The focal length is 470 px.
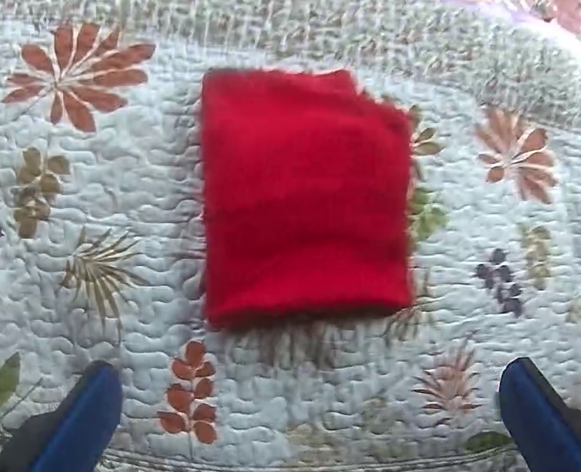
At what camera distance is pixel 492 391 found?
0.49 metres

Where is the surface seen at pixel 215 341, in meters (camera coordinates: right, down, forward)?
(-0.075, 0.105, 0.456)

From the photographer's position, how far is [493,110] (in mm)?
631

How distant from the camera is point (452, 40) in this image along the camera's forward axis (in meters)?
0.62

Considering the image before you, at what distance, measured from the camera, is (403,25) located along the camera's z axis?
1.983 feet

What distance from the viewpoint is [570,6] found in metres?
1.08

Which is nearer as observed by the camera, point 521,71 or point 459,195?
point 459,195

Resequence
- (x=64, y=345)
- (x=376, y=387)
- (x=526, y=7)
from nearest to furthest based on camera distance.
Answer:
(x=64, y=345) < (x=376, y=387) < (x=526, y=7)

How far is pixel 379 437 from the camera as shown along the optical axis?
1.522 feet

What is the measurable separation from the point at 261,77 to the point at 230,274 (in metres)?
0.23

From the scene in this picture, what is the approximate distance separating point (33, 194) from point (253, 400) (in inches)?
12.13

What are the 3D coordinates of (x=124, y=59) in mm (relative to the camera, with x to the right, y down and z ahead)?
(-201, -210, 515)

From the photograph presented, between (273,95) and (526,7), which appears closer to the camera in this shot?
(273,95)

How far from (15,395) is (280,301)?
0.921ft

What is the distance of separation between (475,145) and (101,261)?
0.49 m

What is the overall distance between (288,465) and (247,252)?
0.724 ft

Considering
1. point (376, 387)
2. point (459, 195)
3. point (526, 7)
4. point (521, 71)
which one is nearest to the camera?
point (376, 387)

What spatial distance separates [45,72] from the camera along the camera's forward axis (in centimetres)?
47.3

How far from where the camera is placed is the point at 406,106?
58.5 cm

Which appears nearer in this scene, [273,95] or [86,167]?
[86,167]

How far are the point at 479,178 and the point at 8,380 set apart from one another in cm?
60.1

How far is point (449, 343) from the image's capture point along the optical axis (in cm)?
50.3

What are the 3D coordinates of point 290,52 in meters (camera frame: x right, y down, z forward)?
(-0.001, -0.234, 0.572)
